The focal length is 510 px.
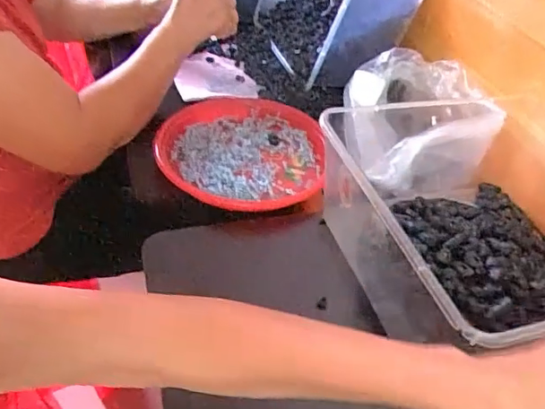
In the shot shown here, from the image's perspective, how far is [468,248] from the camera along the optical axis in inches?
21.00

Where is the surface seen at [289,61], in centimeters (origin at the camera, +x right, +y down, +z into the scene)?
(2.8, -24.4, 87.0)

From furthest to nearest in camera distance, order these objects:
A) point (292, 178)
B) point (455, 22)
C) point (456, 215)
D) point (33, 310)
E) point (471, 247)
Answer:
1. point (455, 22)
2. point (292, 178)
3. point (456, 215)
4. point (471, 247)
5. point (33, 310)

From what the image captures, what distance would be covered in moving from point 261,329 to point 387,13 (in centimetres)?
67.0

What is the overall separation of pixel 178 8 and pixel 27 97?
26.9 cm

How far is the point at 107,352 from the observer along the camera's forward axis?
31.3cm

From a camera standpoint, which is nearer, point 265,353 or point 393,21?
point 265,353

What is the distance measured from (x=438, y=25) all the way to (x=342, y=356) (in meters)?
0.673

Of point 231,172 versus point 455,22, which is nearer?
point 231,172

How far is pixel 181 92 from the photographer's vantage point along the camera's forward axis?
0.812m

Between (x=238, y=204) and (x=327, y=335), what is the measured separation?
1.054ft

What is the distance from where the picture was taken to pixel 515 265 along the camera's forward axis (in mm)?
534

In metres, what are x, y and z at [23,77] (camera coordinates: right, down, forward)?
(-0.301, -0.153, 0.618)

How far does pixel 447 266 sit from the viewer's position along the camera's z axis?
512 mm

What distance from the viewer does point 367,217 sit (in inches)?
23.42

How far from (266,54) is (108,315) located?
705mm

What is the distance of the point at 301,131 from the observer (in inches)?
29.96

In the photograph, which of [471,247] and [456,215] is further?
[456,215]

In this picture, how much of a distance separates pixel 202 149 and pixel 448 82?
1.228ft

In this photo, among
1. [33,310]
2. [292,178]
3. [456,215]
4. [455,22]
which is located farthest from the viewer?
[455,22]

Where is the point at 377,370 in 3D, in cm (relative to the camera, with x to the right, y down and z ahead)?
(6.0, 9.5, 29.1)

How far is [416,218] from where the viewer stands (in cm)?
62.5

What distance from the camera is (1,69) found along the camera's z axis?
0.610 metres
